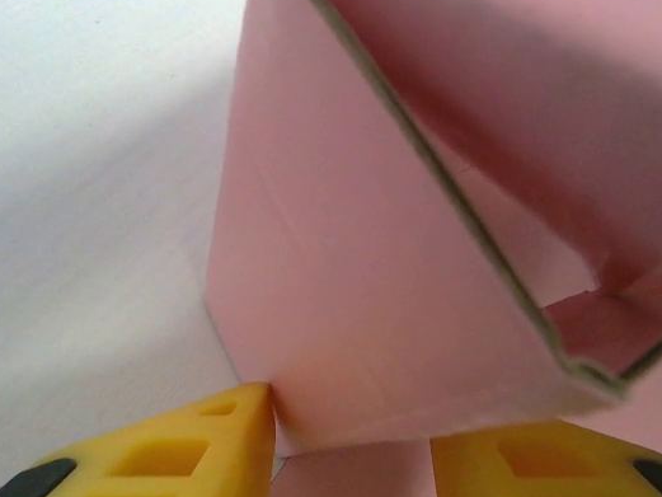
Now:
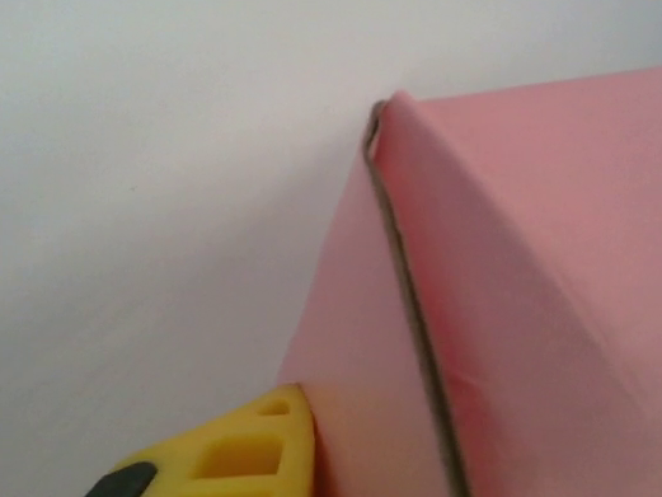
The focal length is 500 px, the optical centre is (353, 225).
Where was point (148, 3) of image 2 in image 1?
out of view
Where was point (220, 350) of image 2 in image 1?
[166, 162]
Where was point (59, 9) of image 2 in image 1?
out of view
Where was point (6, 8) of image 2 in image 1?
out of view
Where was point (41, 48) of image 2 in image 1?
out of view
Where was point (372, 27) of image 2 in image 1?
out of view
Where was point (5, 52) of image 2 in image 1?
out of view
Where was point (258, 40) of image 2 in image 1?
out of view
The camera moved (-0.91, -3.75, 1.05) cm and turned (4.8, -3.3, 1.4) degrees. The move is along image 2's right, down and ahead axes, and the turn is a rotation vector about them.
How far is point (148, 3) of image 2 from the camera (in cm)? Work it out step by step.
Same point in image 1: out of view, so can't triangulate
Estimated depth ≈ 19.6 cm
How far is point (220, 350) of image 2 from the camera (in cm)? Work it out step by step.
Same point in image 1: (166, 162)
Lens distortion: small
Corrected for the turn = (166, 162) rotated by (-4.8, 3.3, -1.4) degrees = (198, 209)
Parallax in y = 209 - 350 = -141 px
Pixels from centre = 209 - 225 = -16 px
Depth = (focal length · move down - pixels from centre · move ahead) / parallax = (500 · (-3.75) - (-16) · 1.05) / (-141) = (-1875 - (-16.8)) / (-141) = -1858.2 / (-141) = 13.2 cm
